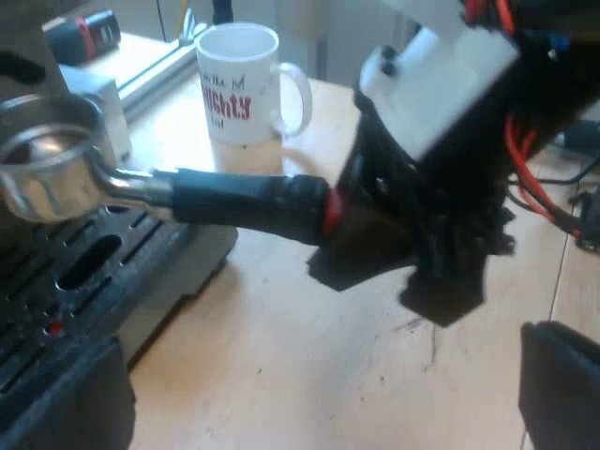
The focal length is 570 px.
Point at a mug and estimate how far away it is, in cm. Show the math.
Pixel: (240, 66)
Opposite edges: (246, 22), (264, 142)
Size in pixels = √((264 - 246)² + (142 - 22)²) = 121 px
True size ≈ 12.2 cm
Depth = focal length · true size / size in pixels = 570 · 12.2 / 121 = 57.5 cm
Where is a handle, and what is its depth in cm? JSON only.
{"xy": [286, 206], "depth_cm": 25.6}
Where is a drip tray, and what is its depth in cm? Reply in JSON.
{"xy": [105, 272], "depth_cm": 38.5}
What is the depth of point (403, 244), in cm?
22.8
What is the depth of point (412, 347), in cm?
41.1
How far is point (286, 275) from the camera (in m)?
0.460
